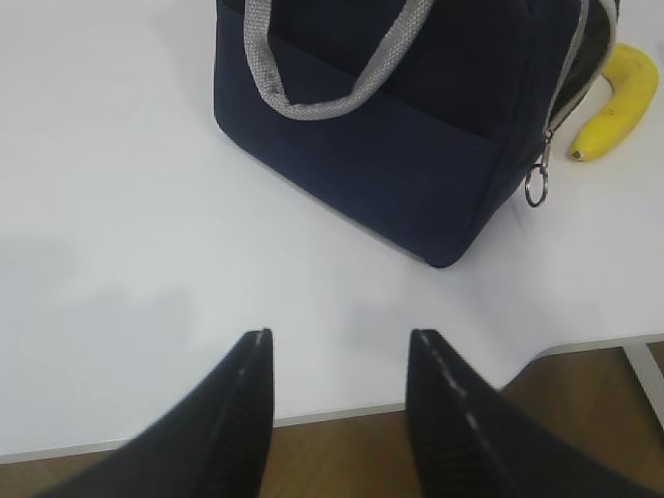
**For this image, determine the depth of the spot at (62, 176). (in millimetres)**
359 mm.

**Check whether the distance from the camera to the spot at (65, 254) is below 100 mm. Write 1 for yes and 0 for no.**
0

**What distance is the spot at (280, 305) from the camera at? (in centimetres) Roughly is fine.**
32 cm.

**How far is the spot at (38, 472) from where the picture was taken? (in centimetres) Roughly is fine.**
25 cm.

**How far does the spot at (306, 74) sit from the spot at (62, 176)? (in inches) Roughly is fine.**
8 in.

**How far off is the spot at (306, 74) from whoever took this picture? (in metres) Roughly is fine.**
0.30 m.

